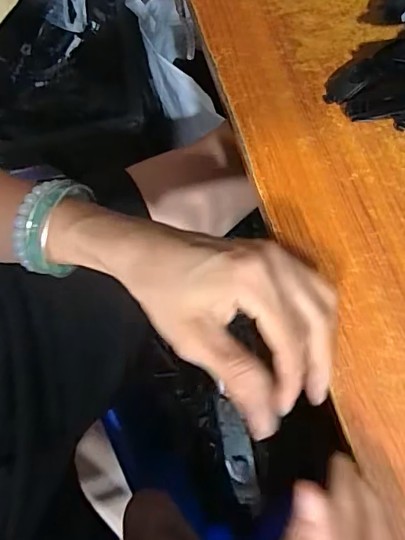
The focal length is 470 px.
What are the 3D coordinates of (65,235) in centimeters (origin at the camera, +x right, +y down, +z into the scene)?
(-8.0, -2.5, 29.8)

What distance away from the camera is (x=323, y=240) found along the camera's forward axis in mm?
312

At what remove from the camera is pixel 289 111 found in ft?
1.071

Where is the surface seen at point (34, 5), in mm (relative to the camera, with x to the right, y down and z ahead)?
(-282, -436, 723)

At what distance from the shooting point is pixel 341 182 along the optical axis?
316 mm

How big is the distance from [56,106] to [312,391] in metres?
0.635

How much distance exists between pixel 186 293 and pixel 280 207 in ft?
0.340

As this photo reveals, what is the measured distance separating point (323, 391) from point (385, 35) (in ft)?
0.845

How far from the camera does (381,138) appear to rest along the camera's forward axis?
0.317 metres

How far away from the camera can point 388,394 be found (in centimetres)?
29.9

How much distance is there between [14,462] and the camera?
1.226ft

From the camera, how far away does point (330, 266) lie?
0.310 metres

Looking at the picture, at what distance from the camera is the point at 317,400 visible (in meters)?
0.278

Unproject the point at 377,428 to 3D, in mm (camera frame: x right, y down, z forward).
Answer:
(100, 82, 297)

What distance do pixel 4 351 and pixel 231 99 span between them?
0.253 m

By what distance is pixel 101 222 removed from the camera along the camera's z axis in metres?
0.291

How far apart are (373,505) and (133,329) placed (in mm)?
254

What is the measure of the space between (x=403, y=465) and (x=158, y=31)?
71.3 cm
